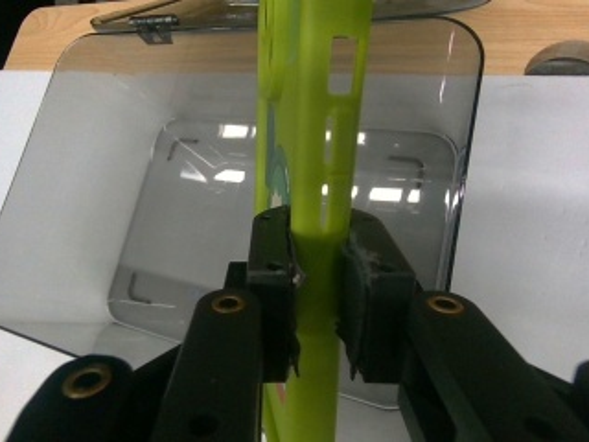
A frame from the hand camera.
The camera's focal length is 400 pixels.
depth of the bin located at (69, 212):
0.25 metres
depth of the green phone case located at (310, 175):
0.08 metres
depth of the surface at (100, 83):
0.25 metres
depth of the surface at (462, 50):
0.17 metres
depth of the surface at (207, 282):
0.27 metres
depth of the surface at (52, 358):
0.30 metres
